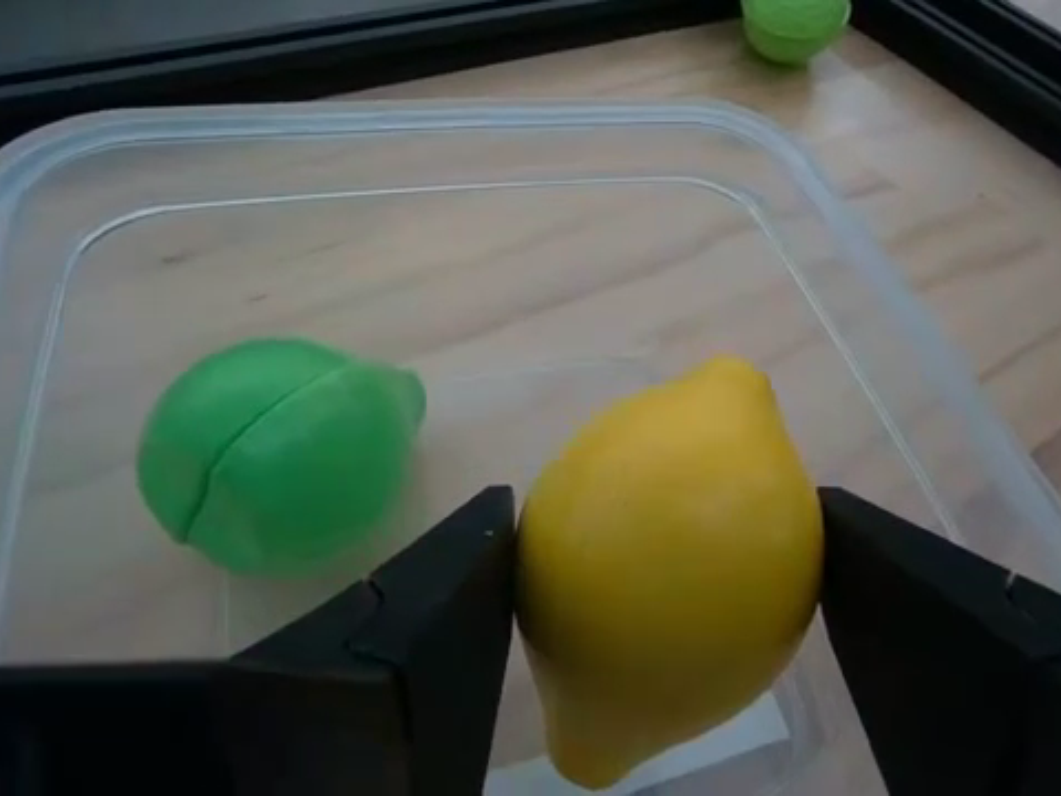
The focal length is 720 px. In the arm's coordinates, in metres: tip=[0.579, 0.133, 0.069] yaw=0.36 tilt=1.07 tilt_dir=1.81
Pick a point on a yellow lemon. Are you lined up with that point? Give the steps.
Yellow lemon: pixel (666, 562)
Going straight down, the gripper lands at: (666, 529)
Error right in the picture ≈ -0.008 m
Error up in the picture ≈ -0.017 m
Picture right, in the arm's axes = (cos(yaw), sin(yaw)) = (cos(0.36), sin(0.36)) = (0.936, 0.352)
Picture up, in the arm's axes = (-sin(yaw), cos(yaw)) = (-0.352, 0.936)
Move = error right × picture right + error up × picture up = -0.008 × (0.936, 0.352) + (-0.017) × (-0.352, 0.936) = (-0.002, -0.019) m
Goal = tip + move = (0.579, 0.133) + (-0.002, -0.019) = (0.577, 0.114) m
Distance to move = √((-0.002)² + (-0.019)²) = 0.019 m
Lined up (within 0.02 m)? 0.019 < 0.02, so yes
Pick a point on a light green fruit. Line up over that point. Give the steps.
Light green fruit: pixel (275, 452)
Going straight down, the gripper lands at: (666, 529)
Error right in the picture ≈ -0.065 m
Error up in the picture ≈ 0.018 m
Picture right, in the arm's axes = (cos(yaw), sin(yaw)) = (cos(0.36), sin(0.36)) = (0.936, 0.352)
Picture up, in the arm's axes = (-sin(yaw), cos(yaw)) = (-0.352, 0.936)
Move = error right × picture right + error up × picture up = -0.065 × (0.936, 0.352) + 0.018 × (-0.352, 0.936) = (-0.067, -0.006) m
Goal = tip + move = (0.579, 0.133) + (-0.067, -0.006) = (0.512, 0.127) m
Distance to move = √((-0.067)² + (-0.006)²) = 0.067 m
Lined up before the move (within 0.02 m)? 0.067 ≥ 0.02, so no
